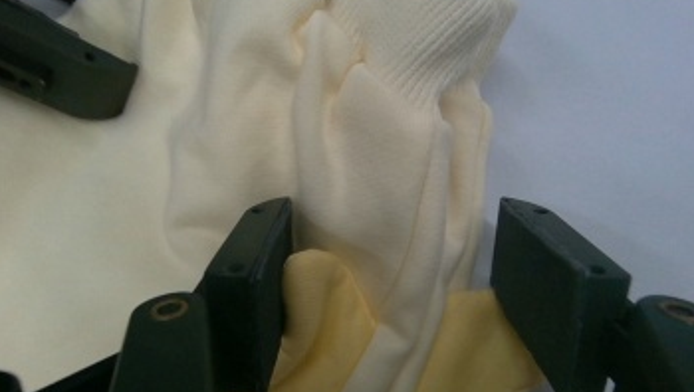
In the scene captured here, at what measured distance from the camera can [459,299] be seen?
9.0 cm

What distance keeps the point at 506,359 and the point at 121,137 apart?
13.7cm

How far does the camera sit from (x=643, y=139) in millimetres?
114

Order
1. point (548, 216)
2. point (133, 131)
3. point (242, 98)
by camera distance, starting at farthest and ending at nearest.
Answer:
point (133, 131), point (242, 98), point (548, 216)

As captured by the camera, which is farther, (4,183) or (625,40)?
(4,183)

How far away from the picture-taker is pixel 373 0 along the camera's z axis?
0.100m

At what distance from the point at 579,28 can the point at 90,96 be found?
158 mm

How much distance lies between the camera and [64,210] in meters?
0.145

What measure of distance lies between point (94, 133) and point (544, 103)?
148mm

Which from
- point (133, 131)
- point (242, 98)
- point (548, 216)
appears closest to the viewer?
point (548, 216)

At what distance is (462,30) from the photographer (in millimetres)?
92

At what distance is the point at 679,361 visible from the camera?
54mm

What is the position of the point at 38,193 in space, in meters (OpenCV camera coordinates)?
(-0.106, -0.001, 0.149)

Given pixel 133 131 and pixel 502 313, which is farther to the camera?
pixel 133 131

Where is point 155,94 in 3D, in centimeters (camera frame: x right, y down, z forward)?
(-6.5, -3.5, 14.9)

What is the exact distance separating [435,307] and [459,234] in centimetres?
1.7

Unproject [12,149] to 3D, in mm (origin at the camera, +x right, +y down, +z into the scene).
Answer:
(-119, -16, 155)

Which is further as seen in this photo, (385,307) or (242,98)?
(242,98)

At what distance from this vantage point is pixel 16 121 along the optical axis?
158 mm

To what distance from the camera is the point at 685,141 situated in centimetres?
11.2

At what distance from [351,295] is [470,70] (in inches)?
2.30

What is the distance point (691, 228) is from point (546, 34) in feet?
0.224

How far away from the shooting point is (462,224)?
0.093m
